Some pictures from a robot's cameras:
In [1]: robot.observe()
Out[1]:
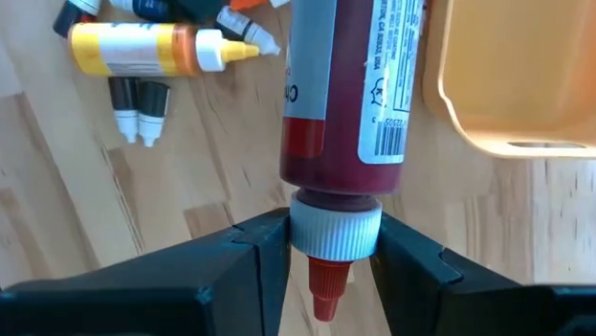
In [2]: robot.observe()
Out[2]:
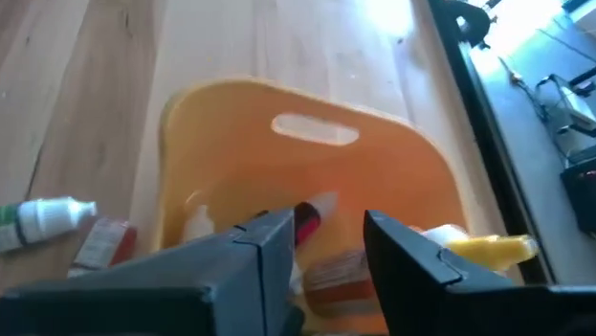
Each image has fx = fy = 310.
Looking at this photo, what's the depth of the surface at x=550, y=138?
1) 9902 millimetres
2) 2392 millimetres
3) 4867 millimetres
2
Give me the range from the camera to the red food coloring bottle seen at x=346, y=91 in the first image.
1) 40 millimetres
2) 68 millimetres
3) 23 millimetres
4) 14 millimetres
2
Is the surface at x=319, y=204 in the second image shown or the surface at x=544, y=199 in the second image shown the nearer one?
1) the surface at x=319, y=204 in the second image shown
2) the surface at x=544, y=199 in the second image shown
1
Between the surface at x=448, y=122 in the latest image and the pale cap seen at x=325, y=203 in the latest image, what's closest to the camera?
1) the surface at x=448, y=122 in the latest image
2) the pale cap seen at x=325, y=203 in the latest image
2
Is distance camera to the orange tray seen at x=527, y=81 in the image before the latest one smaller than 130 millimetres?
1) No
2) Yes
1
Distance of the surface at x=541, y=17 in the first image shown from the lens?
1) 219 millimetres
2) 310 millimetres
1
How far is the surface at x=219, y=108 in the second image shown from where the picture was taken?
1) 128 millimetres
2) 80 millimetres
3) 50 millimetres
1
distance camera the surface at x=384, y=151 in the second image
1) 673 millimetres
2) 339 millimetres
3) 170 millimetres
3
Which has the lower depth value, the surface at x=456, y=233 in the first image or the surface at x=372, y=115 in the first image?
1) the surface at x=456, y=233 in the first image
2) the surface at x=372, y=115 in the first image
2
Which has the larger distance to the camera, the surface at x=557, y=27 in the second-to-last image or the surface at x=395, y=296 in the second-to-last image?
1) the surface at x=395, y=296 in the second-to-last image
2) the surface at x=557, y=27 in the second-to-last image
2
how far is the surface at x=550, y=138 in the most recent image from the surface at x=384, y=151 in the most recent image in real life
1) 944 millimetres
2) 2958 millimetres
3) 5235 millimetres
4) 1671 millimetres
2
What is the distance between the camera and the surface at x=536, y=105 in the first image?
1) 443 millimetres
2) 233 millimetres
2
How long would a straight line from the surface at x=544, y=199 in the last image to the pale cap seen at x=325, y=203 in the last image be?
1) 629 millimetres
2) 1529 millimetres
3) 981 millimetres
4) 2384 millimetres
4
